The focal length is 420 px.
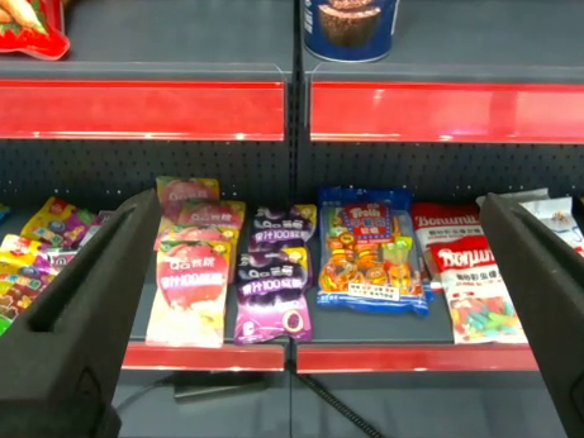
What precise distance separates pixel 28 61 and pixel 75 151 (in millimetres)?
431

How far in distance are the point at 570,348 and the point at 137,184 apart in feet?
2.411

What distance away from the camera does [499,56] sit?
303mm

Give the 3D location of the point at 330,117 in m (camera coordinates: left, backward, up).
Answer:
(-0.027, -0.294, 0.072)

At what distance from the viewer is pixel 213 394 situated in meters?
0.865

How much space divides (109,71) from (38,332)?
254mm

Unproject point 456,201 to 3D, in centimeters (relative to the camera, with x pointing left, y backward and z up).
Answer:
(-30.8, -76.5, 3.1)

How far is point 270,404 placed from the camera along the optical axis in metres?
0.859

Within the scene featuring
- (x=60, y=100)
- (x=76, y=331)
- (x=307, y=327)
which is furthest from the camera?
(x=307, y=327)

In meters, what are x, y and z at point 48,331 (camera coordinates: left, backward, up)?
(0.047, -0.078, -0.022)

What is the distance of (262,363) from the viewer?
0.547 metres

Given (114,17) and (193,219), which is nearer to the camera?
(114,17)

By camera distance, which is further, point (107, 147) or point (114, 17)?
point (107, 147)

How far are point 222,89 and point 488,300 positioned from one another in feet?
1.645

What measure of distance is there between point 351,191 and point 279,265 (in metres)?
0.191

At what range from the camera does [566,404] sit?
0.088 m

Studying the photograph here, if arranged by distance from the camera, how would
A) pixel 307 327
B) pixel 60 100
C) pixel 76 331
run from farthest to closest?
1. pixel 307 327
2. pixel 60 100
3. pixel 76 331

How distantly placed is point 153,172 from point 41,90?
425mm

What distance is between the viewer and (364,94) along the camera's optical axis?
0.931 feet

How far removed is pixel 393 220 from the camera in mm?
678

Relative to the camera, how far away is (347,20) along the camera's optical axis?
272 mm

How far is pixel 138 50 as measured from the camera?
299 mm

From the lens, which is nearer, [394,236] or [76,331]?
[76,331]
